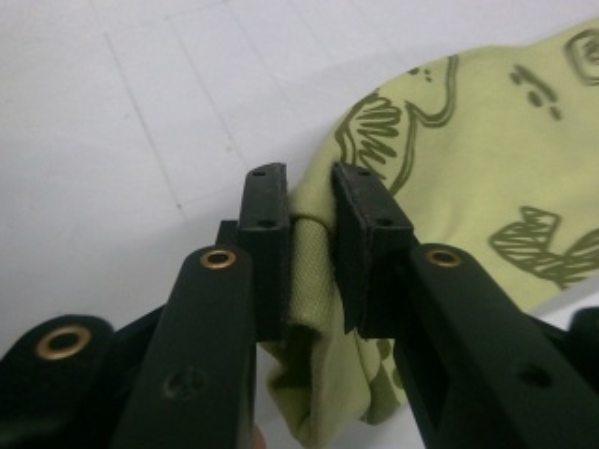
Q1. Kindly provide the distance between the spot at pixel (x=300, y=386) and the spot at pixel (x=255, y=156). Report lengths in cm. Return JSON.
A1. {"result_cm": 9.2}

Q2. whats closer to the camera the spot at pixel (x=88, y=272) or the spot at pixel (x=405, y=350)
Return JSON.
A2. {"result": "spot at pixel (x=405, y=350)"}

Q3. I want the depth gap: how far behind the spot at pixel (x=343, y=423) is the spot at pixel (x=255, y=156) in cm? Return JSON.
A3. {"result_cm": 5.5}

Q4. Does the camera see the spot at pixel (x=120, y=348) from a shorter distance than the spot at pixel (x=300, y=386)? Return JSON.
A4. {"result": true}

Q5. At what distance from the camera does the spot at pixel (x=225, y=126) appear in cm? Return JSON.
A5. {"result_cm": 16.8}

